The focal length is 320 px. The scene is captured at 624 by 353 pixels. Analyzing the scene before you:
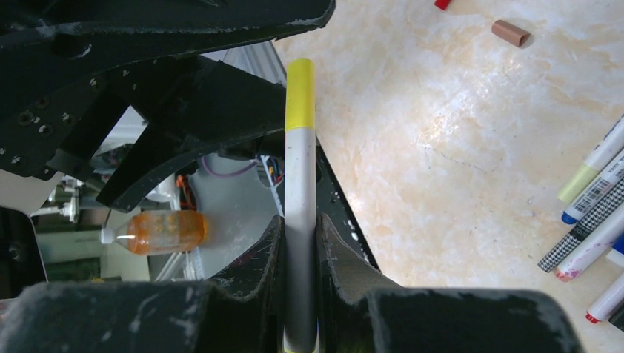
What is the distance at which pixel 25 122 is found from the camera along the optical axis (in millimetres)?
114

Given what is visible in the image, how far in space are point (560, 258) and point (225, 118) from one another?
266 mm

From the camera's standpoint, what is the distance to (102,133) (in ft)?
0.54

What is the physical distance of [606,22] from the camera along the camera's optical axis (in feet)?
0.77

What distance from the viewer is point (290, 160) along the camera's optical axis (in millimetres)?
127

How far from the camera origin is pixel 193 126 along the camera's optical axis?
0.569 feet

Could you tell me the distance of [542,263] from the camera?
0.25 m

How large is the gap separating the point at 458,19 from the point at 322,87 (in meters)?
0.20

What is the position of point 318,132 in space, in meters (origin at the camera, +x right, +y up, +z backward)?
(0.009, 0.066, -0.474)

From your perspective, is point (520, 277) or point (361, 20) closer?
point (520, 277)

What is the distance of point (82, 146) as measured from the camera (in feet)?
0.52

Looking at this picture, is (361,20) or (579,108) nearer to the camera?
(579,108)

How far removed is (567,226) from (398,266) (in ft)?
0.54

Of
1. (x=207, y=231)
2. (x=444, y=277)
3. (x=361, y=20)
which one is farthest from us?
(x=207, y=231)

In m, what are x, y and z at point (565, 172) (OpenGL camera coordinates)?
(0.200, 0.004, -0.250)

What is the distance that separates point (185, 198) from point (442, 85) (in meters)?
0.67

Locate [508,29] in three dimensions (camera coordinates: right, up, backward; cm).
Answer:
(17.1, 12.8, -27.6)

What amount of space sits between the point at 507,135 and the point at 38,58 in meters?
0.32

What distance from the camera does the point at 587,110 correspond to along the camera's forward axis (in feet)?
0.79

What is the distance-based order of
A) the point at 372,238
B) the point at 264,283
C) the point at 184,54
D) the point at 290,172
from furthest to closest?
1. the point at 372,238
2. the point at 290,172
3. the point at 184,54
4. the point at 264,283

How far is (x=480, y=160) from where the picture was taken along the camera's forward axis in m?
0.30

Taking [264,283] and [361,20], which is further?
[361,20]

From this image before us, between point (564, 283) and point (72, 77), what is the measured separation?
1.080 feet
